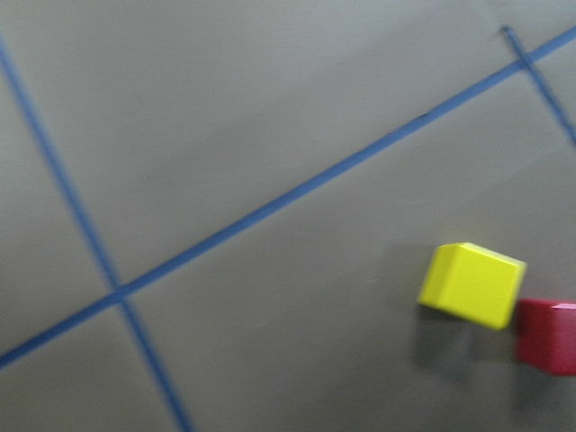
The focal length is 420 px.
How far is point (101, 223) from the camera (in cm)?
35.8
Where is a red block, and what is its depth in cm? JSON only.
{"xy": [546, 336], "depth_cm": 30.9}
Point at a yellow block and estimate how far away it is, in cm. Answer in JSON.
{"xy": [472, 283], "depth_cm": 30.2}
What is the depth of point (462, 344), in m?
0.345
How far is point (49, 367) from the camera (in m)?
0.344
